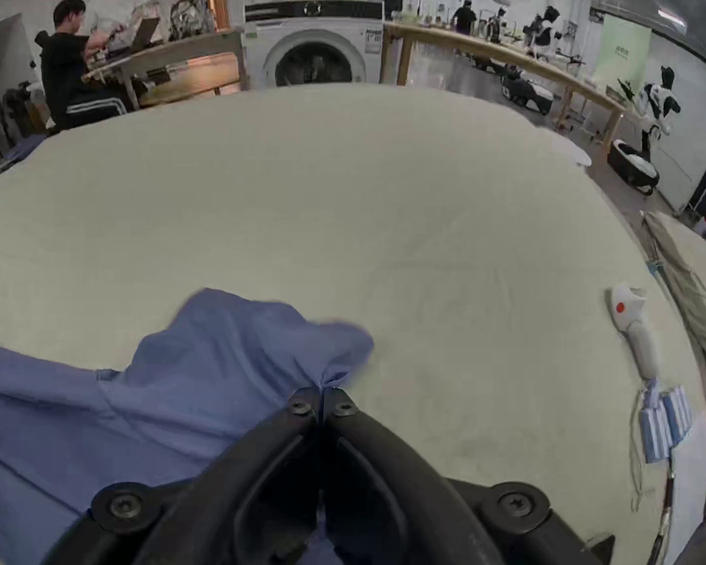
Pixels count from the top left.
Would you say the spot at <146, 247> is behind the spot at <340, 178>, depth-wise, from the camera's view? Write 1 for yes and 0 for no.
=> 0
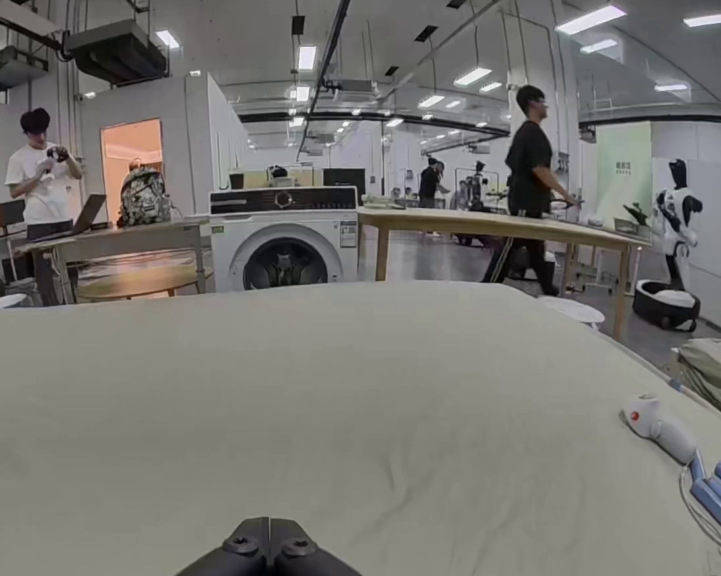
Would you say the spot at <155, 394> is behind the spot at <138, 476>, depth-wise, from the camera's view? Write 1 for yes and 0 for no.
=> 1
